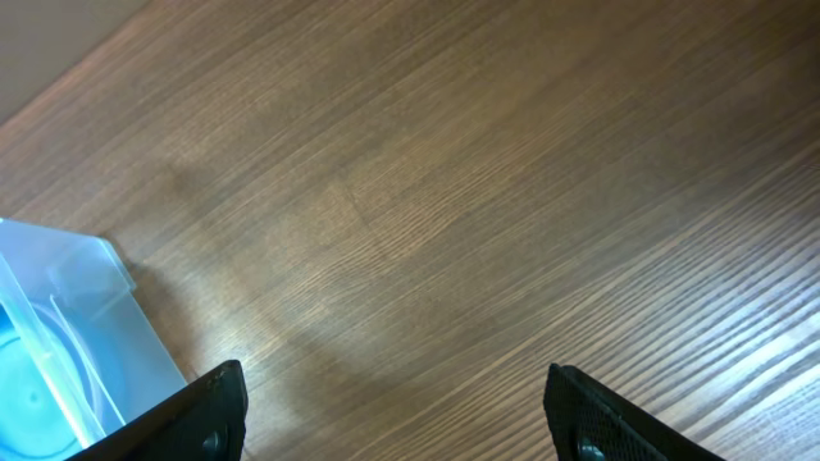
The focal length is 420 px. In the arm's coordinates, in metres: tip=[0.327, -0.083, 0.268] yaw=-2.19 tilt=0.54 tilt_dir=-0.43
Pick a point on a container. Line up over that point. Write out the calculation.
Container: at (90, 370)
Where the gripper would land: (444, 300)
Error right in the picture ≈ -0.255 m
Error up in the picture ≈ -0.048 m
Picture right, in the arm's axes = (cos(yaw), sin(yaw)) = (cos(-2.19), sin(-2.19)) = (-0.580, -0.814)
Picture up, in the arm's axes = (-sin(yaw), cos(yaw)) = (0.814, -0.580)
Move = error right * picture right + error up * picture up = -0.255 * (-0.580, -0.814) + (-0.048) * (0.814, -0.580) = (0.109, 0.235) m
Target = tip + move = (0.327, -0.083) + (0.109, 0.235) = (0.436, 0.152) m
Distance to move = sqrt(0.109^2 + 0.235^2) = 0.259 m
Lined up to begin with (within 0.02 m)? 0.259 >= 0.02, so no
